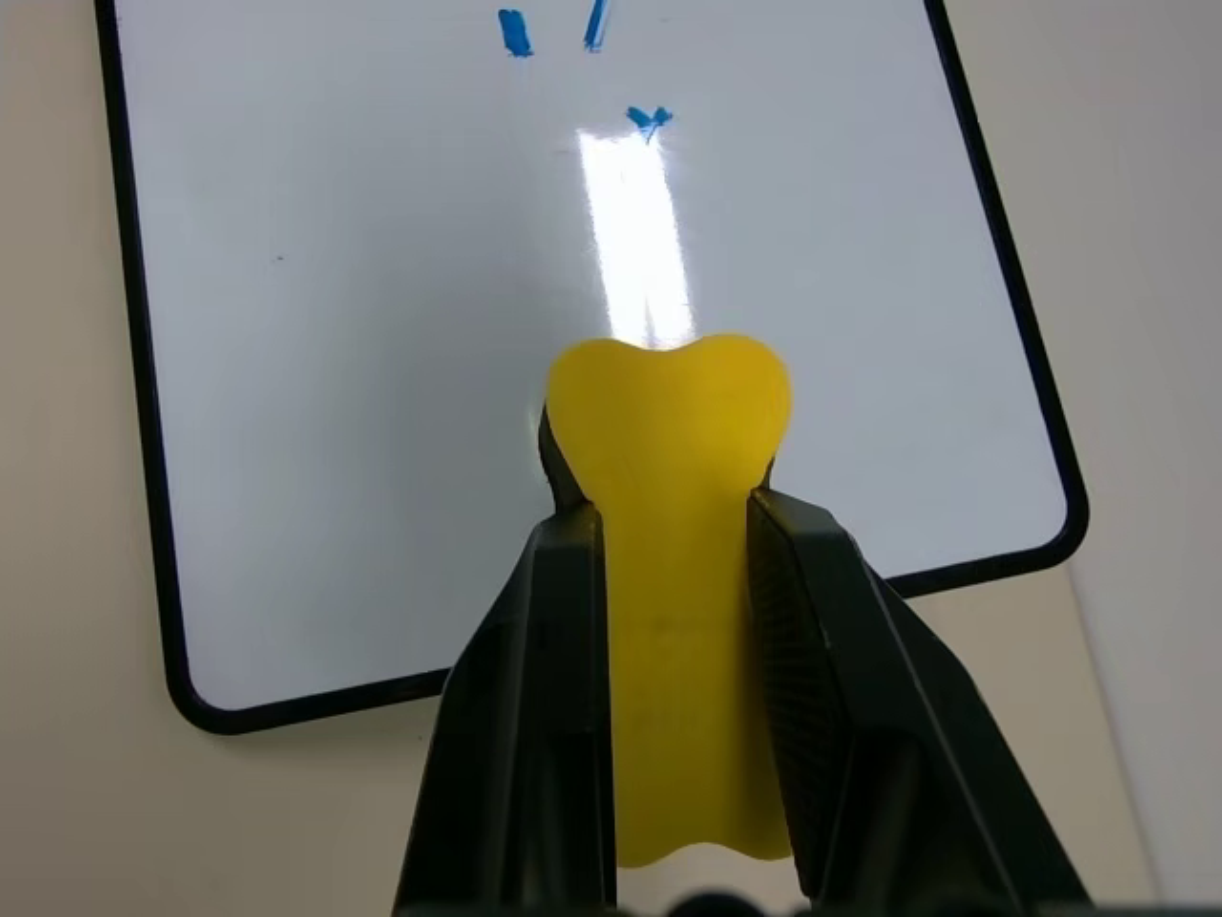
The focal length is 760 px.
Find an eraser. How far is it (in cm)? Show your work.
Location: (673, 574)
Endpoints: (667, 351), (689, 843)
Size in the image = sqrt((689 - 667)^2 + (843 - 351)^2) = 492 px
Real size: about 6.1 cm
Depth = focal length * real size / size in the image = 760 * 6.1 / 492 = 9.4 cm
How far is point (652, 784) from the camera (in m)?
0.09
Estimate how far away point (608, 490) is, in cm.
9.7
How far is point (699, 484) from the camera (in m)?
0.10
